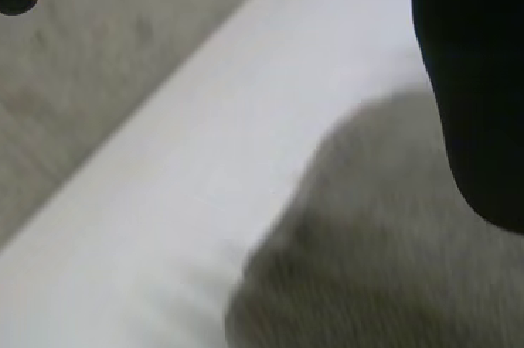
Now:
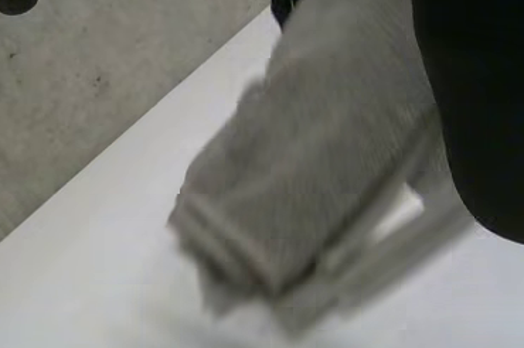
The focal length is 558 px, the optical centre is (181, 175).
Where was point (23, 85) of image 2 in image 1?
[65, 36]
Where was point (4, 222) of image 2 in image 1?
[57, 176]
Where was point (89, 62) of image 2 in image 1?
[130, 8]
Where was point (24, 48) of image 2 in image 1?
out of view
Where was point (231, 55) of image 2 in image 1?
out of view
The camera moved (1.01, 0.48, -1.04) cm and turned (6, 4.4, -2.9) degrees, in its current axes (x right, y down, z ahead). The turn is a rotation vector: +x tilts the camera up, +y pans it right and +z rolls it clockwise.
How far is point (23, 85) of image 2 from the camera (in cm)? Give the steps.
In image 1: (65, 36)
Lens distortion: small
Without the rotation = (65, 36) rotated by (-6, -4.4, 2.9) degrees = (28, 88)
Shift in x = 28 - 23 = 5 px, too small to triangulate
Estimated depth: about 69.2 cm
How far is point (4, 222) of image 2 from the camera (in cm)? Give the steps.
In image 1: (57, 176)
Lens distortion: small
Without the rotation = (57, 176) rotated by (-6, -4.4, 2.9) degrees = (9, 228)
Shift in y = 228 - 222 = 6 px, too small to triangulate
Estimated depth: about 68.8 cm
